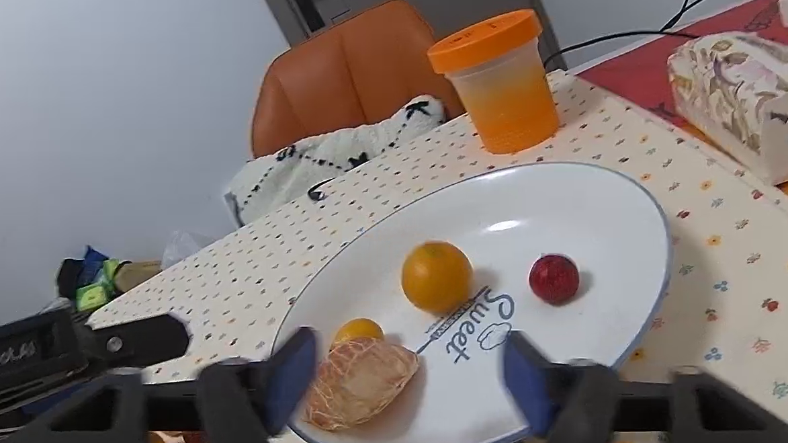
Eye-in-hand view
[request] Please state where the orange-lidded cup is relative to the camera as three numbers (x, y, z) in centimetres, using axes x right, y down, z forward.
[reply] [6.8, -12.8, 38.9]
